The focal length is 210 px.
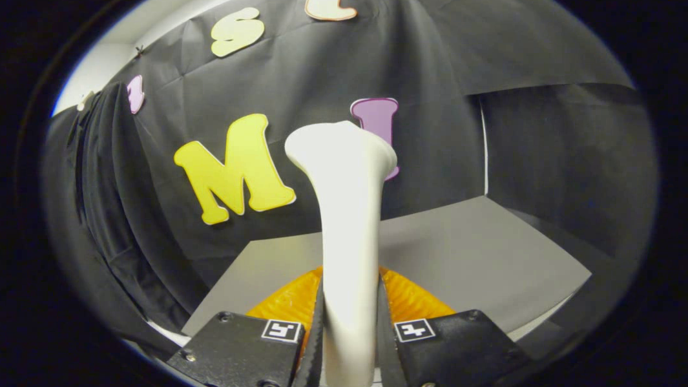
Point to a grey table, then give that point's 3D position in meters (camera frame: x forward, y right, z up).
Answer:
(483, 240), at (0.244, 0.200, -0.081)

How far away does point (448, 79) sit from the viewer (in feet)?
1.454

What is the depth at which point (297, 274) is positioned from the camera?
0.284 meters

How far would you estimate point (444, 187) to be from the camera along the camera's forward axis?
1.893 ft

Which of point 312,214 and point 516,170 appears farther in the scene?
point 312,214

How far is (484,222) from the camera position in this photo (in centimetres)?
28.6

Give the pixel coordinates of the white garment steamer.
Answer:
(347, 208)

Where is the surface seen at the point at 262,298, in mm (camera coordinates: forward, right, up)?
(239, -115, -168)

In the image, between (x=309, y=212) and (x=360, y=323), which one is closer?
(x=360, y=323)

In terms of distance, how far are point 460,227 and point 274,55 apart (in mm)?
675

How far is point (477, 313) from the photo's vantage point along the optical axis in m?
0.061

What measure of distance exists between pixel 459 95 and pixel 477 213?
391mm

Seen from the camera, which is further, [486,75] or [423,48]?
[423,48]

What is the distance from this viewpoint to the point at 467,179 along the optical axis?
55.1cm

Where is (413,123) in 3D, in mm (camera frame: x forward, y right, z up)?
(530, 195, 226)

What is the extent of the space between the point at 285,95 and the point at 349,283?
55.8 cm

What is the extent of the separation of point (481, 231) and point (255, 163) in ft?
1.858

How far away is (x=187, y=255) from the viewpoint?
0.610 meters

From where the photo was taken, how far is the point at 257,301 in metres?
0.233
